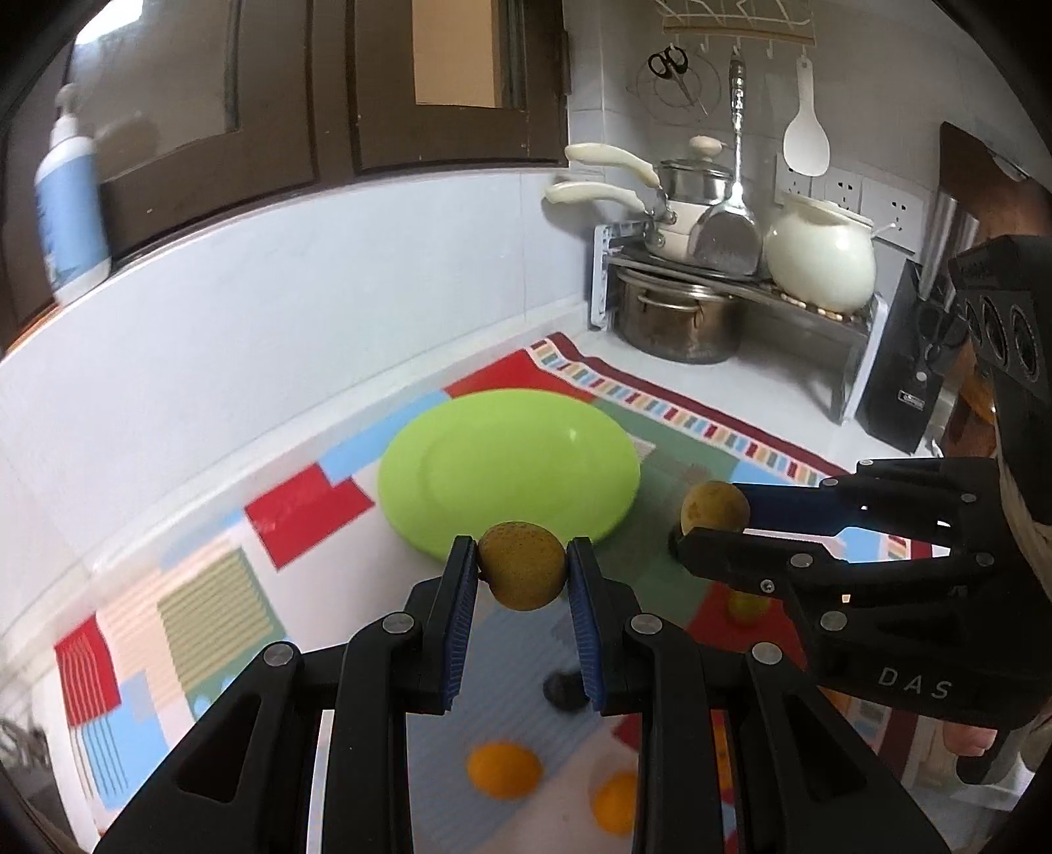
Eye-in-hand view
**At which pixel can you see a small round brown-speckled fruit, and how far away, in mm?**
(522, 565), 106 mm

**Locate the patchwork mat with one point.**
(310, 513)

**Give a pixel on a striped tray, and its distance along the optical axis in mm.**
no striped tray in view

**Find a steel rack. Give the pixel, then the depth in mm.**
(743, 275), 422 mm

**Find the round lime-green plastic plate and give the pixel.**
(505, 470)

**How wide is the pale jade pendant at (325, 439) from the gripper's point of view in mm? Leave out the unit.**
not in view

